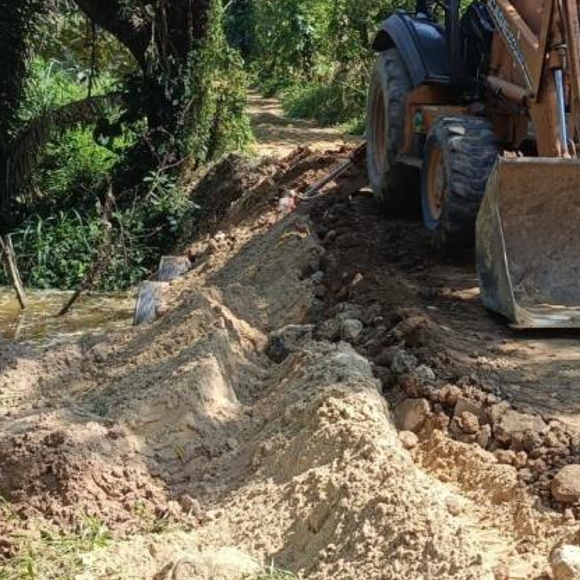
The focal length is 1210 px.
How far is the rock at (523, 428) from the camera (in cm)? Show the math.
Endpoints: (494, 429), (547, 429)
True size ≈ 19.6 cm
Size in pixels = 547 − 494 = 53 px
Depth = focal length × true size / size in pixels = 1210 × 19.6 / 53 = 447.5 cm
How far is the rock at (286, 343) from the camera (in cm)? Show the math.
Endpoints: (266, 355), (312, 324)
True size ≈ 28.6 cm
Size in pixels = √((312 − 266)² + (355 − 324)²) = 55 px
Depth = focal length × true size / size in pixels = 1210 × 28.6 / 55 = 629.2 cm
